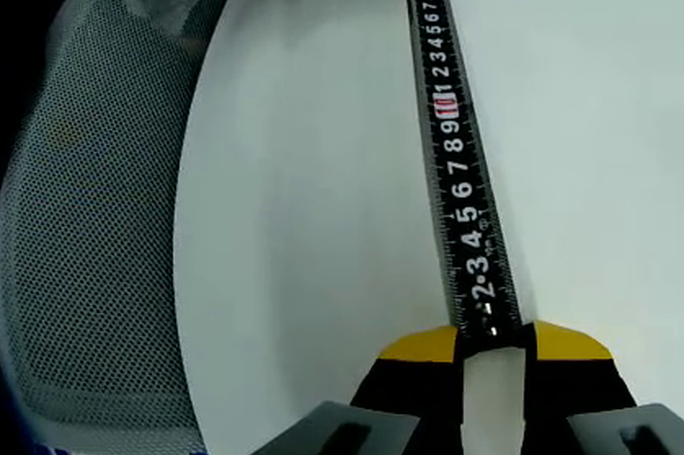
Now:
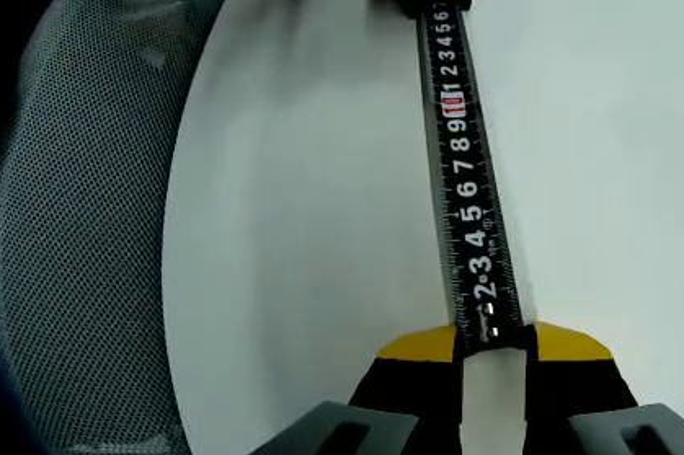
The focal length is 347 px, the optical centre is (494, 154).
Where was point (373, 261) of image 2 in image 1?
[363, 154]
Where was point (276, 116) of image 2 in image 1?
[284, 54]
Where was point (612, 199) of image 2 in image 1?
[579, 90]
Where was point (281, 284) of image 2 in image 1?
[279, 188]
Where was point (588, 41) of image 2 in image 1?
out of view
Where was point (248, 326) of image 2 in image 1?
[245, 235]
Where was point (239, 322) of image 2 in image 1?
[236, 232]
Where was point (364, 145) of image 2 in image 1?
[360, 64]
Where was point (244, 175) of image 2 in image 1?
[252, 104]
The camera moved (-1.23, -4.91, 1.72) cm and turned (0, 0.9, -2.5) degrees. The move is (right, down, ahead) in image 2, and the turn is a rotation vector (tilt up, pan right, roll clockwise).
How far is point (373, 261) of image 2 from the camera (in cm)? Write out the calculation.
In image 1: (363, 154)
Lens distortion: too large to triangulate
Depth by eye ~ 13.8 cm
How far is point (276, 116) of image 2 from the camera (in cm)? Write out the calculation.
In image 1: (284, 54)
Lens distortion: too large to triangulate
Depth by eye ~ 16.8 cm
